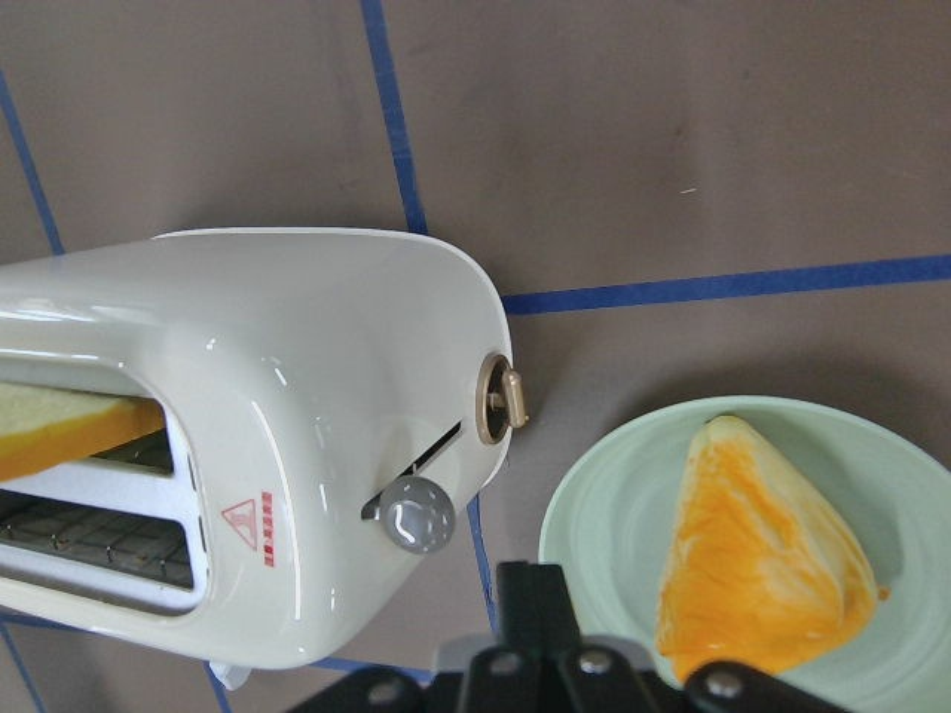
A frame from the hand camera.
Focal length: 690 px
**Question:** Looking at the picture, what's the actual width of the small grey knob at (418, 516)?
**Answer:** 2.2 cm

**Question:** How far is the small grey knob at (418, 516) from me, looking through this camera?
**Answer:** 19.7 cm

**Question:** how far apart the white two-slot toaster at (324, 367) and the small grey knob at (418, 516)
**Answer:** 5.0 cm

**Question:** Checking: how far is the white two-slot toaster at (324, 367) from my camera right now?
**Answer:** 19.7 cm

